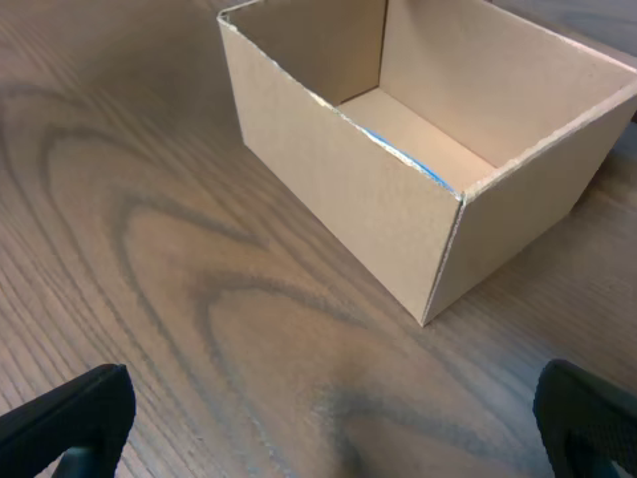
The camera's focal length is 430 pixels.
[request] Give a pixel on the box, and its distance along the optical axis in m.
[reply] x=347, y=166, 0.213 m
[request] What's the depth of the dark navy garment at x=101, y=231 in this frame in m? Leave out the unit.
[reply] not in frame
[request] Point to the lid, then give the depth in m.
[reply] no lid in this image
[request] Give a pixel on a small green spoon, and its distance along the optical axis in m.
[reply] no small green spoon in this image
